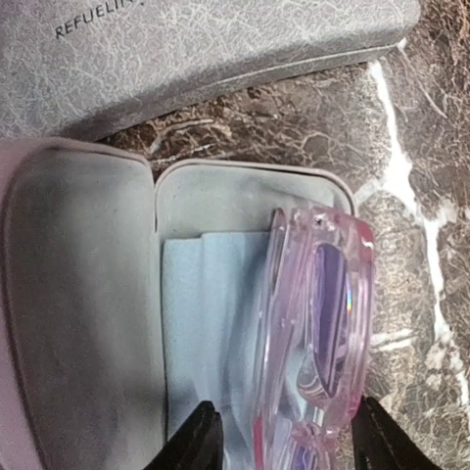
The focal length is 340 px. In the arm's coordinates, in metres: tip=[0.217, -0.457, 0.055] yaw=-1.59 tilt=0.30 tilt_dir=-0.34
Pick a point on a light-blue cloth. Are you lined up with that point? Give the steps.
Light-blue cloth: at (211, 271)
Spot straight below the gripper: (283, 385)
Error right in the image ≈ -0.023 m
Error up in the image ≈ 0.040 m
Image right, in the arm's axes = (cos(yaw), sin(yaw)) = (cos(-1.59), sin(-1.59)) = (-0.019, -1.000)
Image up, in the arm's axes = (-sin(yaw), cos(yaw)) = (1.000, -0.019)
Move = error right · image right + error up · image up = -0.023 · (-0.019, -1.000) + 0.040 · (1.000, -0.019) = (0.040, 0.022) m
New position = tip + move = (0.217, -0.457) + (0.040, 0.022) = (0.257, -0.435) m
Distance to move = √(0.040² + 0.022²) = 0.046 m
Lined up (within 0.02 m)? 0.046 ≥ 0.02, so no
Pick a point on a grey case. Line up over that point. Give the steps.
Grey case: at (85, 69)
Spot straight below the gripper: (283, 385)
Error right in the image ≈ -0.055 m
Error up in the image ≈ 0.104 m
Image right, in the arm's axes = (cos(yaw), sin(yaw)) = (cos(-1.59), sin(-1.59)) = (-0.019, -1.000)
Image up, in the arm's axes = (-sin(yaw), cos(yaw)) = (1.000, -0.019)
Move = error right · image right + error up · image up = -0.055 · (-0.019, -1.000) + 0.104 · (1.000, -0.019) = (0.105, 0.053) m
New position = tip + move = (0.217, -0.457) + (0.105, 0.053) = (0.322, -0.404) m
Distance to move = √(0.105² + 0.053²) = 0.118 m
Lined up before moving (within 0.02 m)? 0.118 ≥ 0.02, so no
